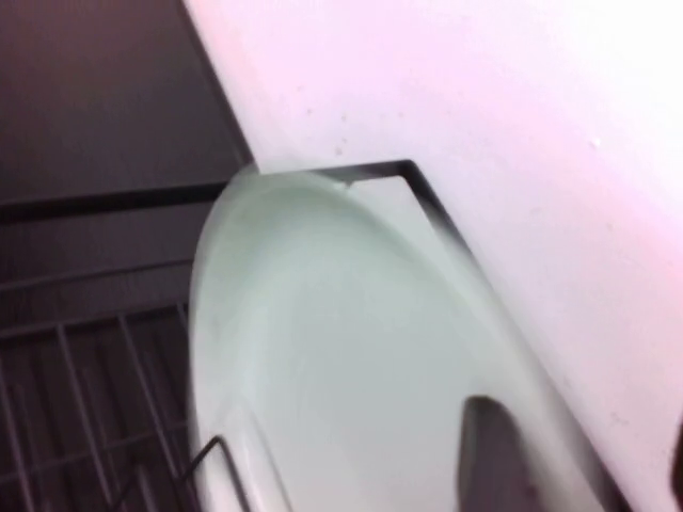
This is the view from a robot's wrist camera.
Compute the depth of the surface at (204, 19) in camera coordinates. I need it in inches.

~19.6 in.

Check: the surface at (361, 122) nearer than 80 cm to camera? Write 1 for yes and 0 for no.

1

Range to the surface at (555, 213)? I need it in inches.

~11.4 in.

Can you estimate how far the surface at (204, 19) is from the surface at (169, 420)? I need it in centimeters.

~32.4 cm.

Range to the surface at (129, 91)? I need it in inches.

~17.2 in.

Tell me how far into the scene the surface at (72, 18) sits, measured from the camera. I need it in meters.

~0.453 m.

